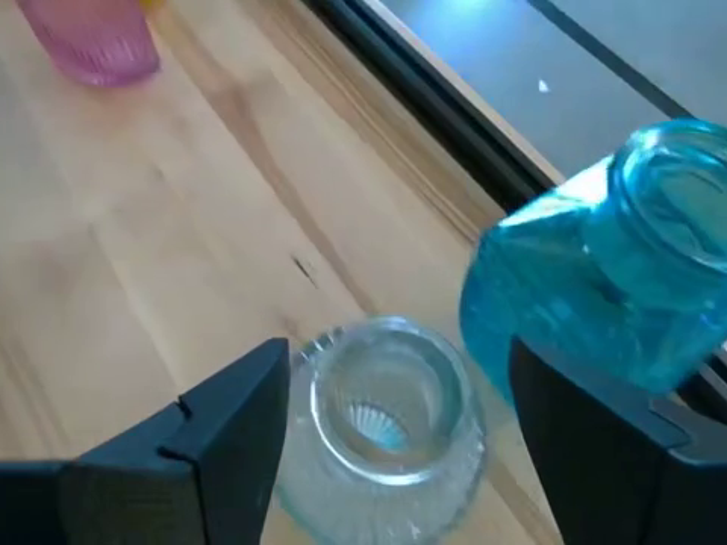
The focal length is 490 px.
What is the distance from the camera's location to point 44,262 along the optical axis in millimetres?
236

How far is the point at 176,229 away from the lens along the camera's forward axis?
25.0 centimetres

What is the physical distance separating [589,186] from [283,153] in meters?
0.17

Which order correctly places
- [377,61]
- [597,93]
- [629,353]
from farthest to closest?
[597,93] > [377,61] > [629,353]

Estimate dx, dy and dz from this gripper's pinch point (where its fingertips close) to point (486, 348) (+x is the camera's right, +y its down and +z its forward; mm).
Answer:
(41, 12, 90)

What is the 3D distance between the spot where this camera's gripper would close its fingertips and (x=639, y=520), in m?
0.05

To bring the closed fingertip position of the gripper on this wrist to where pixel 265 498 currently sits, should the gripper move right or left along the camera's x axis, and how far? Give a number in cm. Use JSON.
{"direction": "left", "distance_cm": 2.6}

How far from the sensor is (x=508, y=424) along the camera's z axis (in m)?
0.22

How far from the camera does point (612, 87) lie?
61.09 inches

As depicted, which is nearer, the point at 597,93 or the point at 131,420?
the point at 131,420

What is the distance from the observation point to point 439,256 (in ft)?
0.83

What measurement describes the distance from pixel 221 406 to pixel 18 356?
195mm

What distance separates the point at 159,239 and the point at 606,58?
178.5cm

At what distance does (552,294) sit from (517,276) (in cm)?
1.2

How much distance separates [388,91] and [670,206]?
0.21 meters

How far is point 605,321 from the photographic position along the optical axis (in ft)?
0.46

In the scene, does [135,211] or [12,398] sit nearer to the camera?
[12,398]

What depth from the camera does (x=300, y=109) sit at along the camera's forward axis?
0.29 m

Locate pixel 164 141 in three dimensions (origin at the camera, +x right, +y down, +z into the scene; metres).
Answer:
(-0.112, -0.074, 0.275)

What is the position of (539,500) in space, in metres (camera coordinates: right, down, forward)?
(0.072, 0.094, 0.204)

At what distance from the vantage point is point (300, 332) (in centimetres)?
22.9

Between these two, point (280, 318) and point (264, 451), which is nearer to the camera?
point (264, 451)

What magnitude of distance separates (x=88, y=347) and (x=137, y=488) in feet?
0.66

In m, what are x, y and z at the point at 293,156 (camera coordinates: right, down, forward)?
(-0.040, -0.065, 0.276)

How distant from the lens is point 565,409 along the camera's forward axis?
0.08m

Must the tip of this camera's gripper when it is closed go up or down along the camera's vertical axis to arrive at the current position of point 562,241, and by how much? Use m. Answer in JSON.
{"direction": "up", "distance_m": 0.028}

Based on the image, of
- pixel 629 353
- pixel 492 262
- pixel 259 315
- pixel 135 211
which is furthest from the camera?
pixel 135 211
